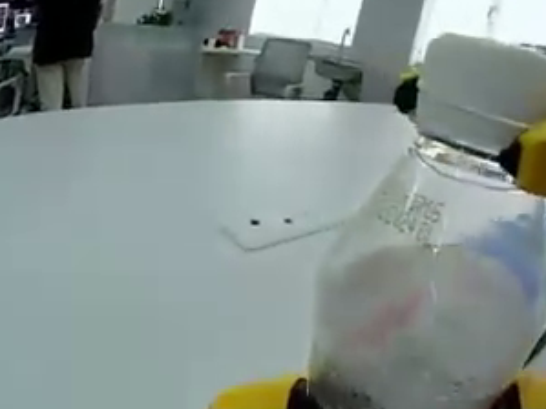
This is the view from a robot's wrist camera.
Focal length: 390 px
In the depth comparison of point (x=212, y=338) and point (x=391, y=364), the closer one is point (x=391, y=364).
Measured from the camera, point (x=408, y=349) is 3 inches away.
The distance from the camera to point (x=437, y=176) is 3 inches.
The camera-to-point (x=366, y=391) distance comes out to 3 inches.
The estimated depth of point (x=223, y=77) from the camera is 122 inches.
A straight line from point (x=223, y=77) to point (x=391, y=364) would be 128 inches long.
